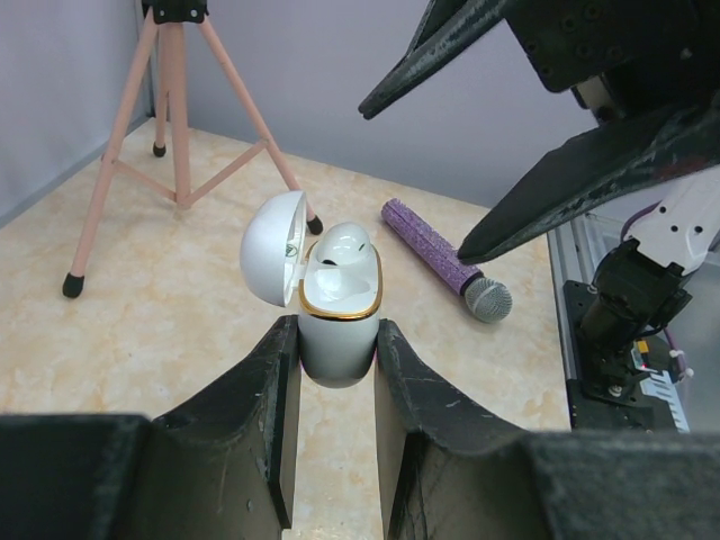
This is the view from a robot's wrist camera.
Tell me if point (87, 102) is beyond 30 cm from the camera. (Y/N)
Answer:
Y
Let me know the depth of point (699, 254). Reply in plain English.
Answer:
That's 48.4 cm.
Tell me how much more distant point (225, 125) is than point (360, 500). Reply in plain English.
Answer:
46.2 cm more distance.
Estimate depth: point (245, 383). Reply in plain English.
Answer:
Estimated at 9.2 cm.
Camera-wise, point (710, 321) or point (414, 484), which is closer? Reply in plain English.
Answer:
Point (414, 484) is closer.
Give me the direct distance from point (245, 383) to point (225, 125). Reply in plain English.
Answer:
That's roughly 87.1 cm.
